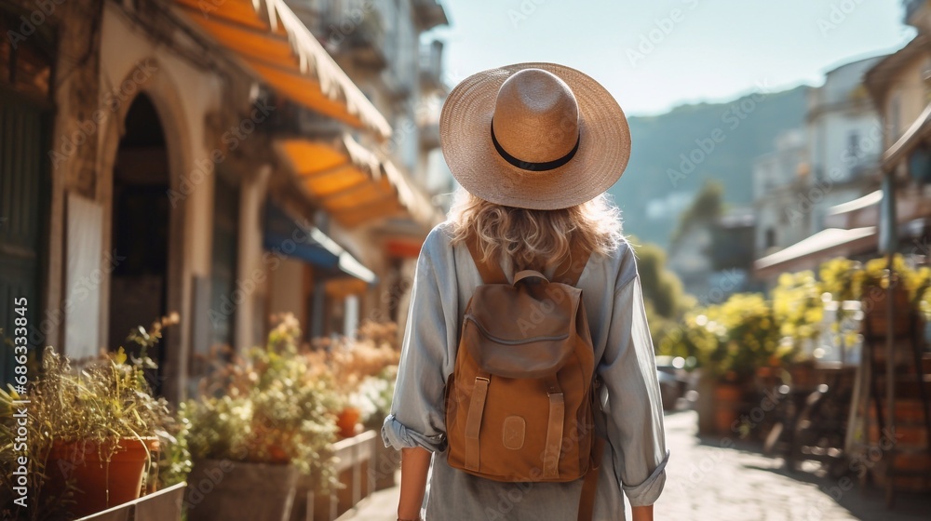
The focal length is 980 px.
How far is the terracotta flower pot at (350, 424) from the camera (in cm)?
676.2
